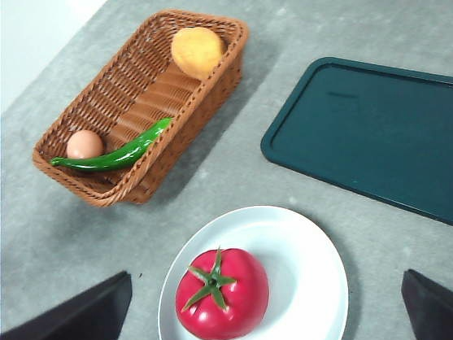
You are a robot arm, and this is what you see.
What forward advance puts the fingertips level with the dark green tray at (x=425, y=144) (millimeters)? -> About 256 millimeters along the axis.
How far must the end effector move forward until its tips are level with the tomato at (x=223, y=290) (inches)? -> Estimated 5.8 inches.
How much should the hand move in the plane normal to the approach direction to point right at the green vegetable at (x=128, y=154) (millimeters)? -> It's 171 millimeters left and 47 millimeters down.
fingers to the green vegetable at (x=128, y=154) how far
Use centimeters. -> Looks like 38.3 centimeters.
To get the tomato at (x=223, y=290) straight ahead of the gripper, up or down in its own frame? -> It's down.
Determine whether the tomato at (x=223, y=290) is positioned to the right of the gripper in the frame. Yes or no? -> no
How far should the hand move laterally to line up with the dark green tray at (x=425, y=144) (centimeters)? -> 15.8 centimeters right or so.
